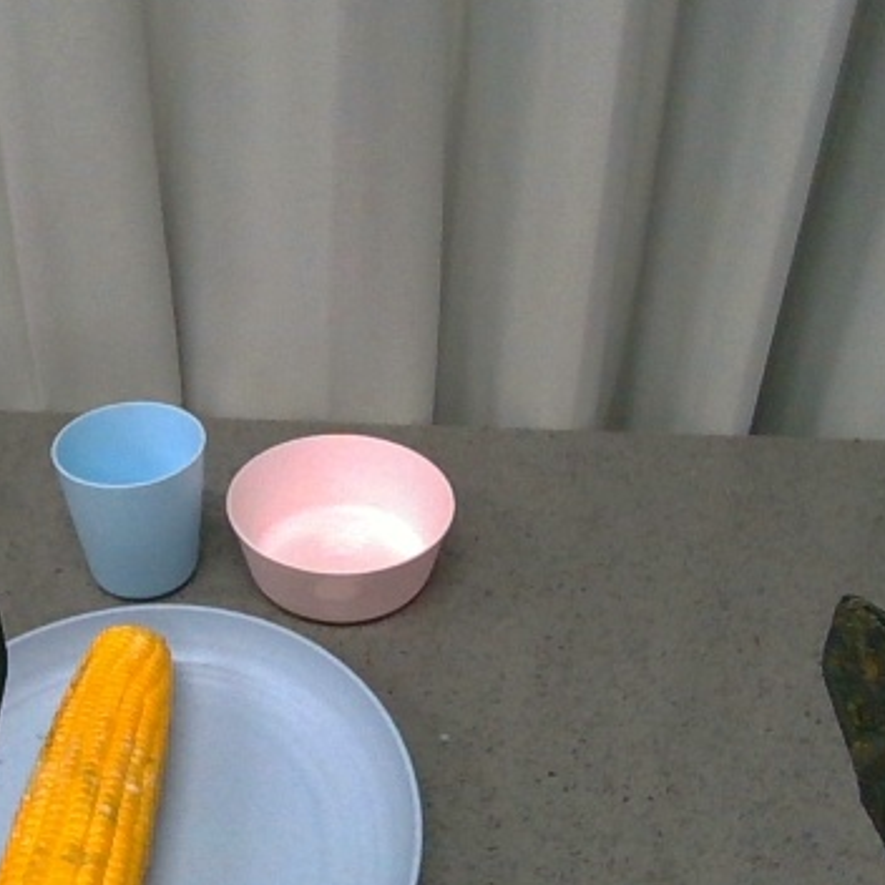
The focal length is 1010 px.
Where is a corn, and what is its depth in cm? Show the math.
Pixel: (81, 800)
Endpoints: (24, 799), (155, 823)
Apparent size = √((155 - 24)² + (823 - 799)²) = 133 px
True size ≈ 4.9 cm
Distance = focal length · true size / apparent size = 1010 · 4.9 / 133 = 37.2 cm
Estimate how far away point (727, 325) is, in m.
0.64
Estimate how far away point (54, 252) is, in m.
0.62
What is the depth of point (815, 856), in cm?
39.7
